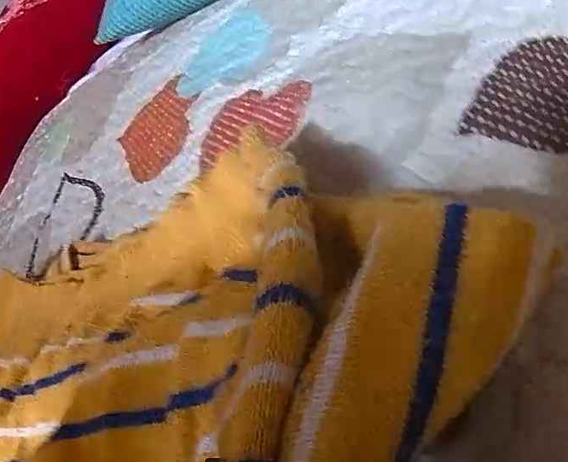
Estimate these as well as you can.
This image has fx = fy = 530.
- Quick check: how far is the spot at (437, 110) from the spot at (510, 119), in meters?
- 0.036 m
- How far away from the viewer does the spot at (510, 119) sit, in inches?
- 7.4 in
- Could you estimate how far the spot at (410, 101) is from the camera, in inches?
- 9.1 in
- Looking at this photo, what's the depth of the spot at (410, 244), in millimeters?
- 125 mm
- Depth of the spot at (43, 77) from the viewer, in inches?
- 26.9 in
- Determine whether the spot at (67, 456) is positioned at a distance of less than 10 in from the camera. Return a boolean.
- true
